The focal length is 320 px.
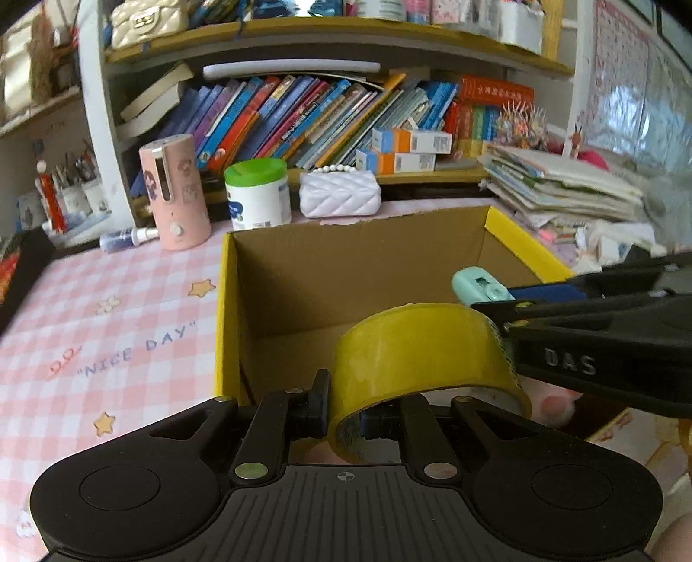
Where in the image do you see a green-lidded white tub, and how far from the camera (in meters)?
(258, 195), 0.414 meters

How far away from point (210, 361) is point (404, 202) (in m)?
0.435

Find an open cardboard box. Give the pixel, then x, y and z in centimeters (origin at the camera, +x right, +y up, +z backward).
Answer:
(346, 277), at (-0.1, 1.9, -28.6)

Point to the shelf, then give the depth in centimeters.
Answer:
(416,177), 57.7 centimeters

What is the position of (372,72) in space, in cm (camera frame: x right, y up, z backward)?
(4.6, 42.1, -49.6)

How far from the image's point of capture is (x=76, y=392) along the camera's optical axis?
9.45 inches

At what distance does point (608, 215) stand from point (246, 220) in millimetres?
618

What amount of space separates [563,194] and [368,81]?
40.7 centimetres

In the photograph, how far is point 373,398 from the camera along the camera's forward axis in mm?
104

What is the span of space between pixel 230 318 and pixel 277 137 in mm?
472

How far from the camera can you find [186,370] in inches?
10.88

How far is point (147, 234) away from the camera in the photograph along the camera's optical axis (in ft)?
1.487

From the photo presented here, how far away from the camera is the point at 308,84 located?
483mm

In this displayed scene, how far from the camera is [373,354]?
11.7 centimetres

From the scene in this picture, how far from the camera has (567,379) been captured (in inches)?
3.41

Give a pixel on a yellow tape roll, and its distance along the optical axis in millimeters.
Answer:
(415,355), 109 millimeters

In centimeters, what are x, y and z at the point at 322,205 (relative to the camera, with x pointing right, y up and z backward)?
(-3.8, 14.1, -47.7)

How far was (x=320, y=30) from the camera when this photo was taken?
0.402m

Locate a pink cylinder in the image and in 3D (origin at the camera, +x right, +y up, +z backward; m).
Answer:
(175, 190), at (-0.238, 0.149, -0.385)

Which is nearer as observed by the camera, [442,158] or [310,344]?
[310,344]

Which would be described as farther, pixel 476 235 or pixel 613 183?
pixel 613 183

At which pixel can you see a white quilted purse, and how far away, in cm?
[340,193], 46.9 cm

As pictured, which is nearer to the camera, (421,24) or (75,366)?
(75,366)
